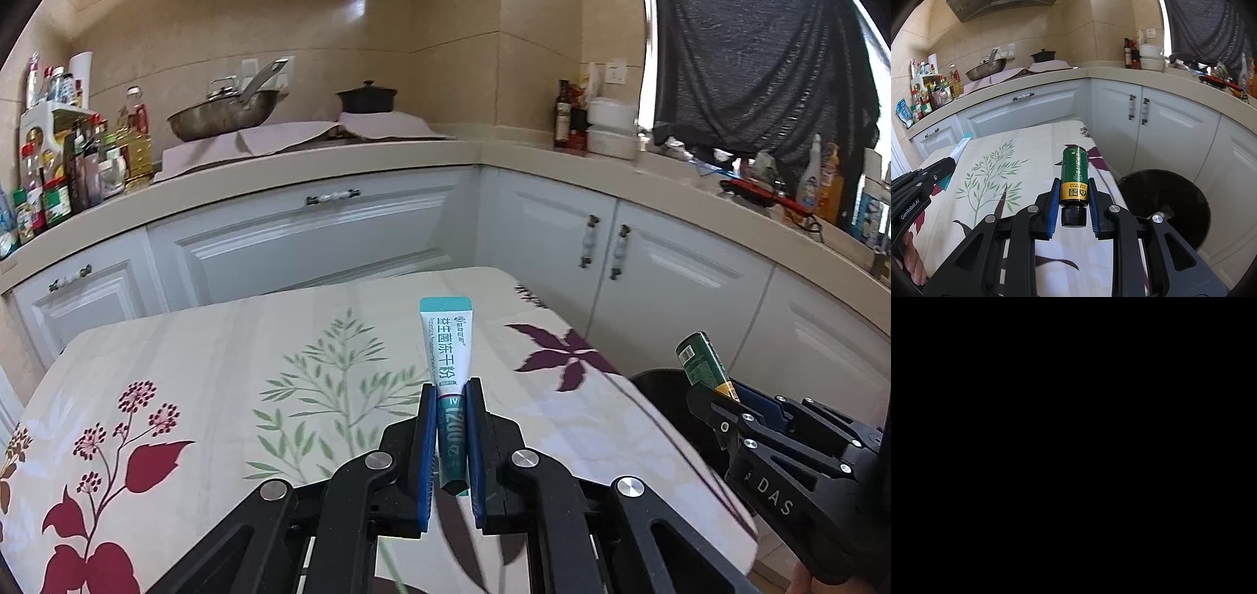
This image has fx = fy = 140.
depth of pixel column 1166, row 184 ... 33.9 centimeters
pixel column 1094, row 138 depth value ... 102.1 centimeters
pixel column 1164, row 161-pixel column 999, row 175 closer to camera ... pixel column 999, row 175
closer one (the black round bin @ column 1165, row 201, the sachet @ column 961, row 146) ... the sachet
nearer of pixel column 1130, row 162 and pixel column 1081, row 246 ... pixel column 1081, row 246
